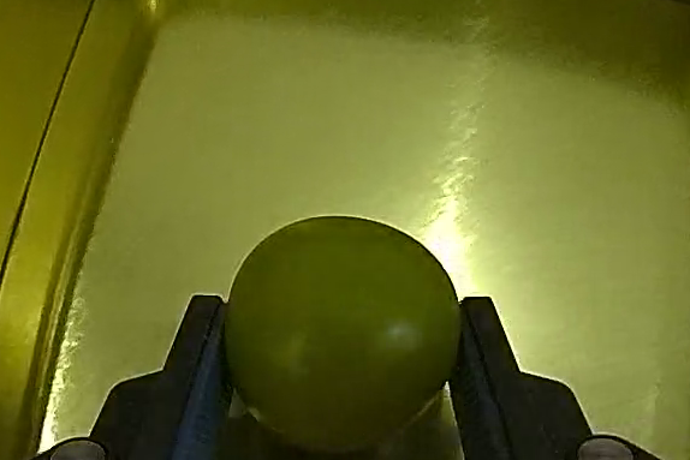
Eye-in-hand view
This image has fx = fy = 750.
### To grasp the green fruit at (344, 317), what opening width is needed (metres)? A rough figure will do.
0.03

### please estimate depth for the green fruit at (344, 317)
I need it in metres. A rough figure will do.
0.10

